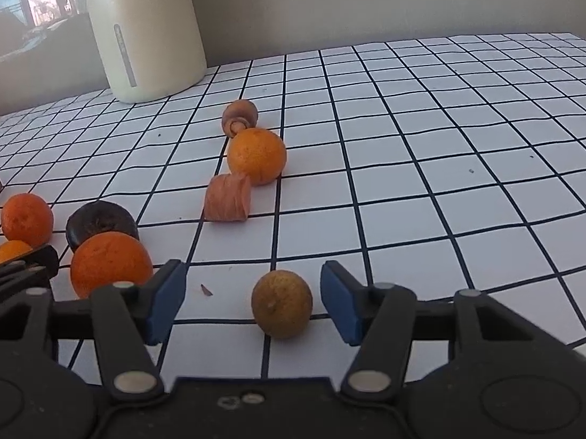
If the brown fruit located at (282, 300) and the small orange fruit located at (256, 151) were towed in a line straight toward the camera, would the brown fruit located at (282, 300) be in front?
yes
To correct an aim that landed on the brown fruit located at (282, 300) when the dark fruit located at (96, 218) was the target, which way in the image should it move, left or right?
left
If the small orange fruit located at (256, 151) were shoved straight toward the dark fruit located at (96, 218), which way would it slide in the camera's view, left or right?
left
